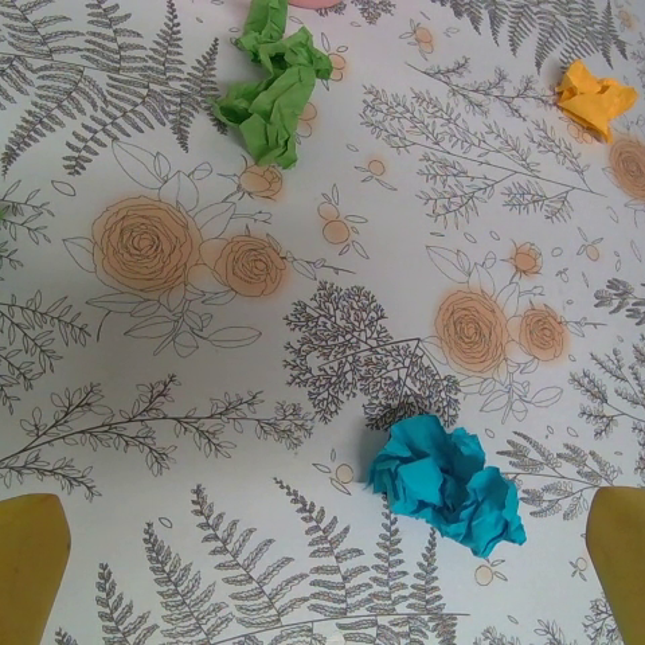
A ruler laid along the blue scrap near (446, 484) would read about 55 mm.
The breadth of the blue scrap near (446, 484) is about 38 mm.
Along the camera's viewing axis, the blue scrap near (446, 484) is 208 mm out.
